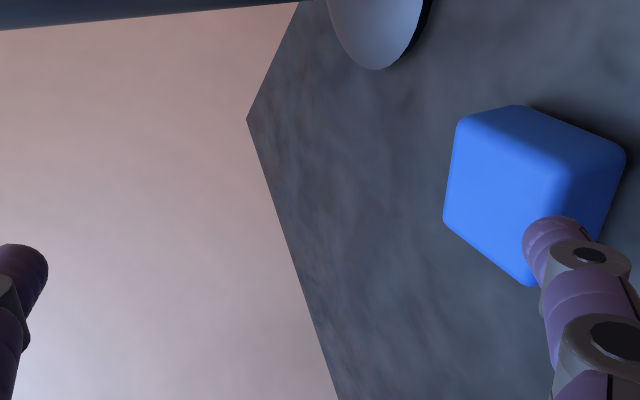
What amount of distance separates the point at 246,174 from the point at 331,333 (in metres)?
0.436

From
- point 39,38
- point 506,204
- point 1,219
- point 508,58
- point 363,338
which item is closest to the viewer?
point 506,204

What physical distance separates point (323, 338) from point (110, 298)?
0.393m

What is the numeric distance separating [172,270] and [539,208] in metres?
0.679

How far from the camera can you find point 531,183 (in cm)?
15.0

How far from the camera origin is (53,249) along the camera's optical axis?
70.3 centimetres

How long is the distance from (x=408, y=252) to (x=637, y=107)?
162 mm

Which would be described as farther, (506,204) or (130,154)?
(130,154)

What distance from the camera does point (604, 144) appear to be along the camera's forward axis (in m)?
0.152

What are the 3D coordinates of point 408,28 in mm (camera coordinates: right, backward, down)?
(41, -224, -80)

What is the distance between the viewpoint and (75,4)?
7.28 inches

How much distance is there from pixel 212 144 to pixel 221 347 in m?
0.336

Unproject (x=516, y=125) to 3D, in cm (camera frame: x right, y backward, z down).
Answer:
(6.8, -16.6, -2.6)

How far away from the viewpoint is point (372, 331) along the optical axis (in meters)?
0.368

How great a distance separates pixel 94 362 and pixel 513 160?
27.52 inches

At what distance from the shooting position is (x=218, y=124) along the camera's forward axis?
0.835 m

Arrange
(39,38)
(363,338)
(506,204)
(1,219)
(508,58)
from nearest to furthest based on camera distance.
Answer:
(506,204) < (508,58) < (363,338) < (1,219) < (39,38)

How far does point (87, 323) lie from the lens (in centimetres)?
69.4

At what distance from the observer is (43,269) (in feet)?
0.421

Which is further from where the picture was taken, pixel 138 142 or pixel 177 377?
pixel 138 142

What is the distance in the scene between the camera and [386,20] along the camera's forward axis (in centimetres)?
23.0

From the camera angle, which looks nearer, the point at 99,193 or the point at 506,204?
the point at 506,204

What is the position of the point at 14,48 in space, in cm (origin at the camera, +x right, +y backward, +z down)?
(-48.2, -75.6, -23.9)
